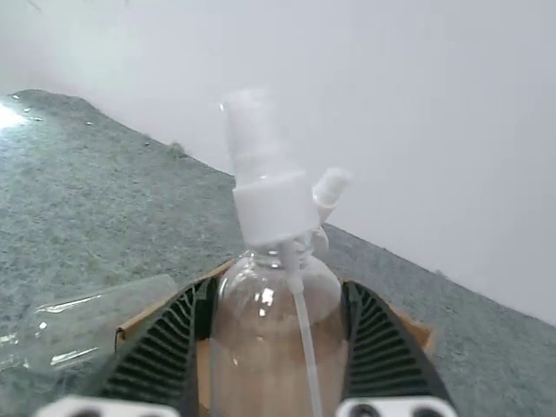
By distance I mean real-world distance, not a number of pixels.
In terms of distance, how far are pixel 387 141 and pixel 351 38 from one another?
0.399 feet

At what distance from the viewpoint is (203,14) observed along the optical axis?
20.37 inches

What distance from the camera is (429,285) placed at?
0.446m

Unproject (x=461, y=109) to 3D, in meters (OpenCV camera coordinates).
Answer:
(0.184, -0.104, 0.411)

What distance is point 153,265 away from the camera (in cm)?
35.6

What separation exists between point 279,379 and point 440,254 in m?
0.406

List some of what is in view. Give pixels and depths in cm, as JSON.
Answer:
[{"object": "thin tube", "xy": [306, 348], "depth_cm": 10.5}]

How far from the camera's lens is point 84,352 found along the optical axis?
260 mm

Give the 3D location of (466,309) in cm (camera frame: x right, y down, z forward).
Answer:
(19.5, 10.8, 42.3)

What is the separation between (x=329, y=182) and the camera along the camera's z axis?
0.257 metres

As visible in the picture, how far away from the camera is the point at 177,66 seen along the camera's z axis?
562 millimetres

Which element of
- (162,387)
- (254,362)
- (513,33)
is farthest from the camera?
(513,33)

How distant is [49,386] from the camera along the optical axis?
0.770ft

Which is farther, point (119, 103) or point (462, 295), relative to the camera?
point (119, 103)

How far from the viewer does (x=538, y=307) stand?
43.3 centimetres

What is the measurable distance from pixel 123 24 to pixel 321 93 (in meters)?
0.334

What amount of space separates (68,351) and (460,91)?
1.365ft

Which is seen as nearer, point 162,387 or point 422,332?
point 162,387
